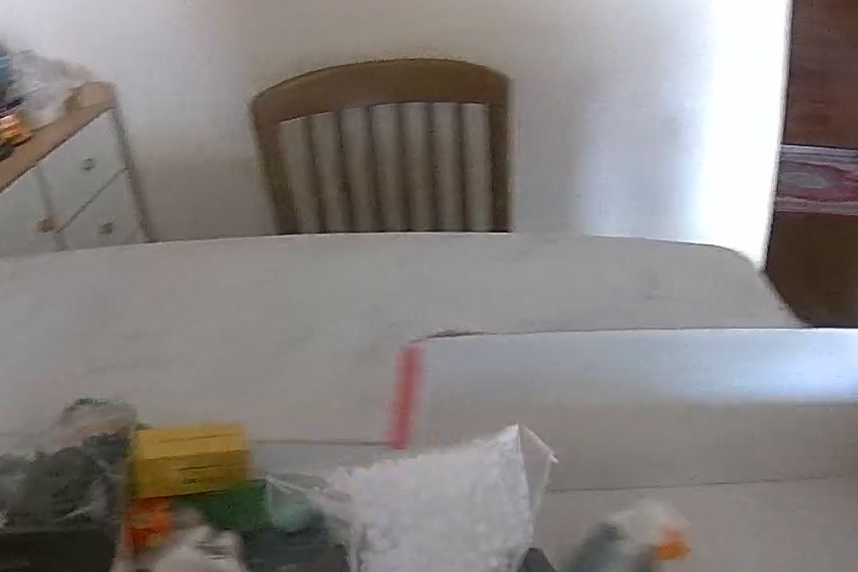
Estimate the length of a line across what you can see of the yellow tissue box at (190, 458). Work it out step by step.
Physical size: about 4.1 cm
Edges: (188, 426), (194, 493)
Size in pixels = sqrt((194 - 188)^2 + (493 - 426)^2) = 67 px
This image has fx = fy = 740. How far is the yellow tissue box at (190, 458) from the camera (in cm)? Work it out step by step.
Depth = focal length * physical size / size in pixels = 740 * 4.1 / 67 = 45.3 cm
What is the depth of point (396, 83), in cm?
115.2
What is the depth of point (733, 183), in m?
1.289
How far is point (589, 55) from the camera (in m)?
1.169
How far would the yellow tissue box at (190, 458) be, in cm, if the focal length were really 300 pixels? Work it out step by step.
Depth = focal length * physical size / size in pixels = 300 * 4.1 / 67 = 18.4 cm
